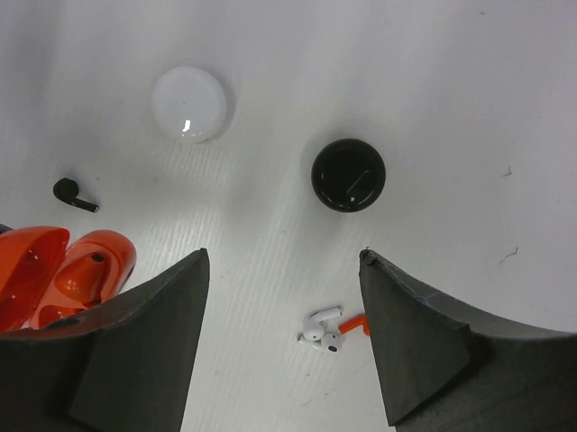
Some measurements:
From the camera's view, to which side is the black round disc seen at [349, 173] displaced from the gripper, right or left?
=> right
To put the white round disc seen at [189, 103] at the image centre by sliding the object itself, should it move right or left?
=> right
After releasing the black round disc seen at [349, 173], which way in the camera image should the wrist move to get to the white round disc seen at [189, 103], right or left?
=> left
